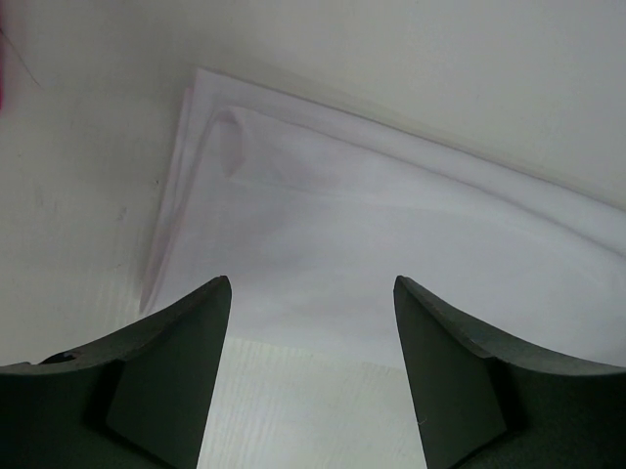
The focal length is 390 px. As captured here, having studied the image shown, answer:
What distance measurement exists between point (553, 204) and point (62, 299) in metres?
0.298

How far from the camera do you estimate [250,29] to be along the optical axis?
179mm

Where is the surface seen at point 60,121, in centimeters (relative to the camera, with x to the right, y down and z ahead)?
(-11.6, -5.4, 17.2)

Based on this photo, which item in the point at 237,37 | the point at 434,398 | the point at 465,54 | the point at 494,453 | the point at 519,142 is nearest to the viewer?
the point at 494,453

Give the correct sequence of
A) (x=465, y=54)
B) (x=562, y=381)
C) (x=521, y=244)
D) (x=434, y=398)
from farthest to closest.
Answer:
(x=521, y=244) → (x=465, y=54) → (x=434, y=398) → (x=562, y=381)

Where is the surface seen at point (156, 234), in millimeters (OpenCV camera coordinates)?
(-81, -3, 197)

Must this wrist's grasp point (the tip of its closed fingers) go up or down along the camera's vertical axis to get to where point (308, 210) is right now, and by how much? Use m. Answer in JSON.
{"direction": "up", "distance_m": 0.034}

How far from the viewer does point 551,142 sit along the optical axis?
23.6 centimetres

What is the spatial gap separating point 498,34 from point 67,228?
0.808 feet

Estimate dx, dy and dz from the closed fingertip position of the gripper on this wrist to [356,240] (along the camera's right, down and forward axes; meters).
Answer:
(0.026, -0.017, 0.076)

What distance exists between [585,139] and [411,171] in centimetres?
12.2

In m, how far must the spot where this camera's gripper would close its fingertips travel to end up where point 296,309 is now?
0.084

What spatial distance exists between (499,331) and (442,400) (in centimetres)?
2.3

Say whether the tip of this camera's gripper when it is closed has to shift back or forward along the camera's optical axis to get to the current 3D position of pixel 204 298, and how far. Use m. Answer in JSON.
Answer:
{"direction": "back", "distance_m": 0.032}

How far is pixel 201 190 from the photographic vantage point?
0.641 ft

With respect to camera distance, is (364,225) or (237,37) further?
(364,225)

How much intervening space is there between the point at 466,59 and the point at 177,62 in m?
0.150

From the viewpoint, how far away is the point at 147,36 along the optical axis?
0.170 metres

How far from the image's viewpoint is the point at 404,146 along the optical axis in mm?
213

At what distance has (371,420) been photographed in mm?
273

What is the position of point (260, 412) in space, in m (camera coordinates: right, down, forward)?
(-0.035, 0.111, 0.247)

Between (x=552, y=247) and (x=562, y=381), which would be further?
(x=552, y=247)

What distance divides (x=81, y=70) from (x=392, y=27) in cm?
14.9

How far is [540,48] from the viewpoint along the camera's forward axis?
0.707 ft

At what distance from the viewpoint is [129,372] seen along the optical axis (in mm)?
71

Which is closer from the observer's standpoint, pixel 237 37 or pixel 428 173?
pixel 237 37

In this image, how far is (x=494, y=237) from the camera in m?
0.249
